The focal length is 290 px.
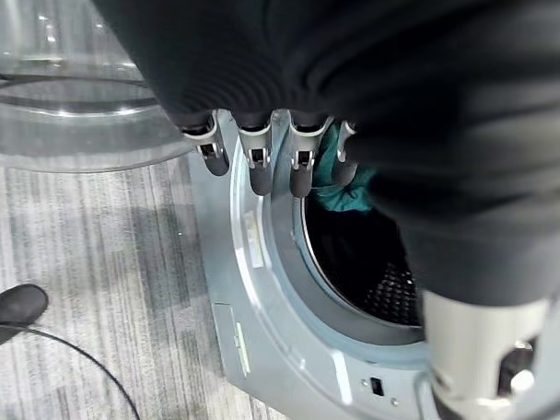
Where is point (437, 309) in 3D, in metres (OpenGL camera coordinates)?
(0.041, -0.026, -0.072)

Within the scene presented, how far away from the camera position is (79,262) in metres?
0.505

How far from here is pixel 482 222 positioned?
0.057 meters

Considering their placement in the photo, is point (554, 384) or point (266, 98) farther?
point (554, 384)

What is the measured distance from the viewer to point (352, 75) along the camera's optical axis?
0.210 ft

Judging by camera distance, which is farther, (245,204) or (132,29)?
(245,204)

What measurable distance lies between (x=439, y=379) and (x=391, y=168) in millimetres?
63

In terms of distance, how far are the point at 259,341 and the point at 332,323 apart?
0.175 meters

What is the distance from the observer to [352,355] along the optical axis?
0.326 meters

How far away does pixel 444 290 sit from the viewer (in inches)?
2.71

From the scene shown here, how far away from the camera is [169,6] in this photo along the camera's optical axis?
6.5 cm

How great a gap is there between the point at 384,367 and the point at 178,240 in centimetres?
44.8

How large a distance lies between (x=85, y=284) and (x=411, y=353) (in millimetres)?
520

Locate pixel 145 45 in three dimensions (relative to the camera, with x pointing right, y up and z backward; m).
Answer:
(-0.033, 0.040, -0.074)

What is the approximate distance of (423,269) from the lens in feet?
0.235

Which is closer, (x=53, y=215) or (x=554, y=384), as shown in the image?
(x=554, y=384)

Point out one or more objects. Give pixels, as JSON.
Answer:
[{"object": "teal cloth", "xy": [345, 199]}]

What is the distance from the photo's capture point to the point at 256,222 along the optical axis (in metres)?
0.442
